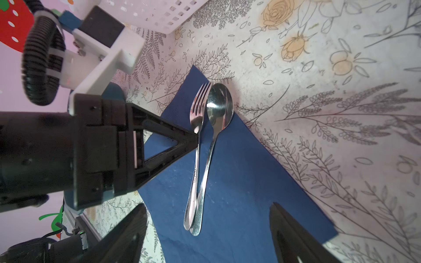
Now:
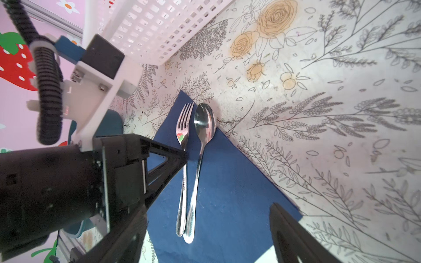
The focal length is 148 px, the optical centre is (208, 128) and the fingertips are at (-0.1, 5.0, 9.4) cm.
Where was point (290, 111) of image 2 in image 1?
[339, 105]
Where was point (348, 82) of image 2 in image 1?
out of view
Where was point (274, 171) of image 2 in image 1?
[306, 175]
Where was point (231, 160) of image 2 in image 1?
[251, 155]
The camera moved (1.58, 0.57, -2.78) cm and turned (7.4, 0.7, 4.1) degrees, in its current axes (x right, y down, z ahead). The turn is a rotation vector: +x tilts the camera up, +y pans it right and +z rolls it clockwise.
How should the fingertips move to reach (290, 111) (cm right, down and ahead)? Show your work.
Same point in image 1: (339, 105)
Lens distortion: small
Corrected for the turn = (339, 105) rotated by (-7.4, -0.7, -4.1) degrees = (333, 115)
Parallax in x = 333 - 290 = 43 px
Pixels from centre = 333 - 208 = 125 px
Depth = (focal length × move right - pixels from centre × move ahead) / parallax = (148 × 1.58 - 125 × (-2.78)) / 43 = (233.84 - (-347.5)) / 43 = 581.34 / 43 = 13.5 cm
Right of the camera ≈ 7.5 cm
Down from the camera ≈ -1.4 cm
Offset = (right, down, depth) - fingertips = (7.5, -1.4, 13.5) - (-0.1, 5.0, 9.4) = (7.6, -6.4, 4.1) cm
Between the fingers? no
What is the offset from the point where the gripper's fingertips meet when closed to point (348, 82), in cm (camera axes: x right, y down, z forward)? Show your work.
Same point in image 1: out of view, so can't triangulate
Depth by eye ≈ 11.4 cm
Right of the camera ≈ 10.8 cm
Down from the camera ≈ -3.3 cm
Offset = (right, down, depth) - fingertips = (10.8, -3.3, 11.4) - (-0.1, 5.0, 9.4) = (10.9, -8.3, 2.0) cm
Between the fingers? no
